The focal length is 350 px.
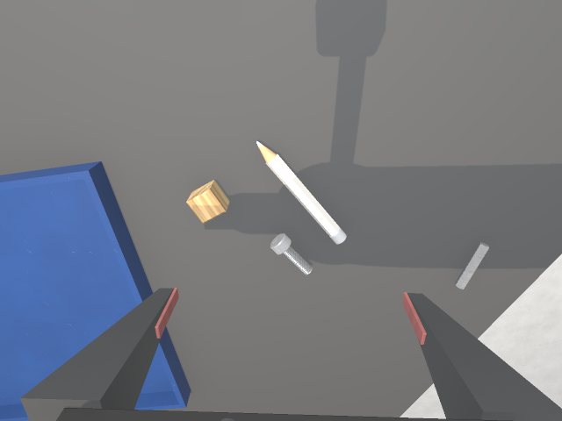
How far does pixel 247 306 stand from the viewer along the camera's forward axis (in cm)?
31.1

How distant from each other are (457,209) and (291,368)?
213mm

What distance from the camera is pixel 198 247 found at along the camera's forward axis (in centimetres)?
28.4

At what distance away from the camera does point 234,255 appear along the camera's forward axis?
28.7cm

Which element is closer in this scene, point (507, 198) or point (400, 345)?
point (507, 198)

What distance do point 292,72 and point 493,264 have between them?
0.722ft

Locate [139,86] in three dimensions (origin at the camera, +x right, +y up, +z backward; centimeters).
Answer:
(-9.1, 8.0, -22.9)

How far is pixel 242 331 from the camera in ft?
1.066

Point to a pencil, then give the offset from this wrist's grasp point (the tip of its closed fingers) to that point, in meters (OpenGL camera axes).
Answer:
(302,194), offset (0.011, 0.052, -0.080)

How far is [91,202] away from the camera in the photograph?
263 millimetres

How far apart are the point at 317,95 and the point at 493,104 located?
11.5cm

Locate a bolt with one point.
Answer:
(283, 246)

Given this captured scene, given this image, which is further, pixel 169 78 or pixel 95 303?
pixel 95 303

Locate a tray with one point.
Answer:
[68, 282]

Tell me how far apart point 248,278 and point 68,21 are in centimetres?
21.5

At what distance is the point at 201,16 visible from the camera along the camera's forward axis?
0.210 metres

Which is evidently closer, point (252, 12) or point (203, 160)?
point (252, 12)

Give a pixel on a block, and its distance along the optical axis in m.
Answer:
(208, 202), 0.243 m

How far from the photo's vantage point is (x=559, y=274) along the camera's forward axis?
111.3cm

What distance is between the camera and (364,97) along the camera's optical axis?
0.230 metres

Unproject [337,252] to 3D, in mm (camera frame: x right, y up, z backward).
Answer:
(45, -33, -284)
